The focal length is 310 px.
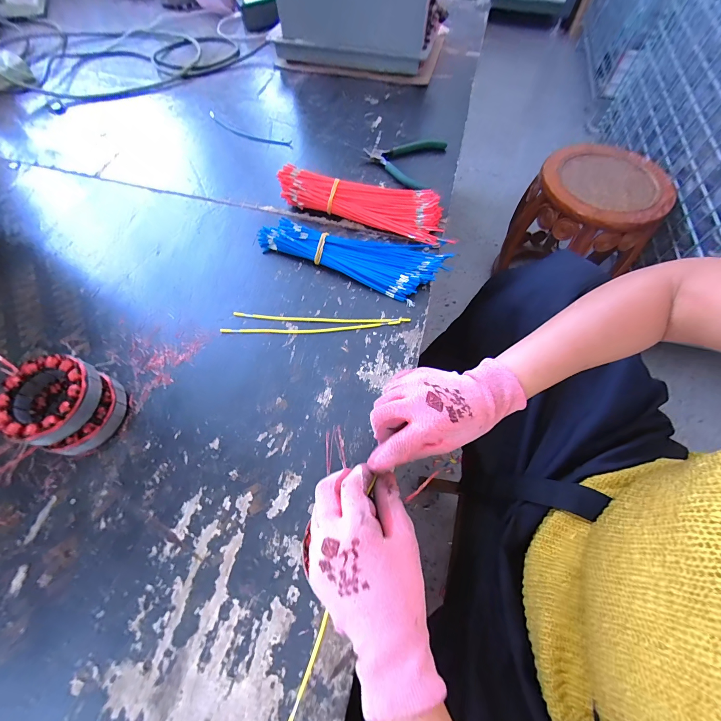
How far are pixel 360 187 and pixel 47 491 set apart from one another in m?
0.534

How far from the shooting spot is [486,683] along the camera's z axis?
31.0 centimetres

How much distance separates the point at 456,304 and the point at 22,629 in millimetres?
1102

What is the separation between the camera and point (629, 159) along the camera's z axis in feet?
2.719

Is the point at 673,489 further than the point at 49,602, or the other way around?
the point at 49,602

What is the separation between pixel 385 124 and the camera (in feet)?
1.955

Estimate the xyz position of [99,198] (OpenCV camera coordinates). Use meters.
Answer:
(-0.422, -0.261, 0.508)

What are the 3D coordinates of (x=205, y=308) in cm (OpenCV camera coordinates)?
(-20.8, -7.0, 42.0)

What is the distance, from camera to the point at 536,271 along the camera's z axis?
1.458 feet

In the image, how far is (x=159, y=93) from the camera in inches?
26.00

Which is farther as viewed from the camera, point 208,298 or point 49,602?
point 208,298

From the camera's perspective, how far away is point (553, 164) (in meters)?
0.818

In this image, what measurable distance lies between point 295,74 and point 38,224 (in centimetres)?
59.2

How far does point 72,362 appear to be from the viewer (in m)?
0.320

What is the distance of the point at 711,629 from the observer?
0.587 feet

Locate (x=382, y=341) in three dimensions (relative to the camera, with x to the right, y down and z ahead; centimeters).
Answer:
(2.8, -2.4, 39.4)

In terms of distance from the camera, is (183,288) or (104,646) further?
(183,288)

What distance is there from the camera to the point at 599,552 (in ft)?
0.908

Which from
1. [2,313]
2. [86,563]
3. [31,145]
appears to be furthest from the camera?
[31,145]

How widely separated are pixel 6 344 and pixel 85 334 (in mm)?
97

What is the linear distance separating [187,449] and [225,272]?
9.67 inches

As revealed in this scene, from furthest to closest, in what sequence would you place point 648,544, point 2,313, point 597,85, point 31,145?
1. point 597,85
2. point 31,145
3. point 2,313
4. point 648,544

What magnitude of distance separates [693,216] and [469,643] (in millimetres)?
985
